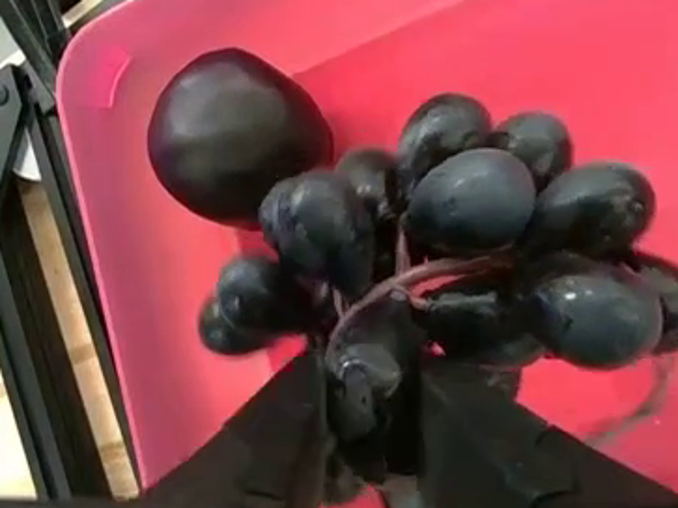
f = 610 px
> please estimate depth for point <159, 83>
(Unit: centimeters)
18.2 centimeters or so.
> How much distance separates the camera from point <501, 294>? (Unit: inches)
4.1 inches or so.
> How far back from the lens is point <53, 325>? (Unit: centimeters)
25.9 centimeters or so.
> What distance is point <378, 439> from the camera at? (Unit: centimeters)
9.6 centimeters, roughly.
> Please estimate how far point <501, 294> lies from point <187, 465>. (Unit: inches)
Roughly 2.4 inches in a straight line.
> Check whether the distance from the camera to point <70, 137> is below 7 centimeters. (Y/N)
N
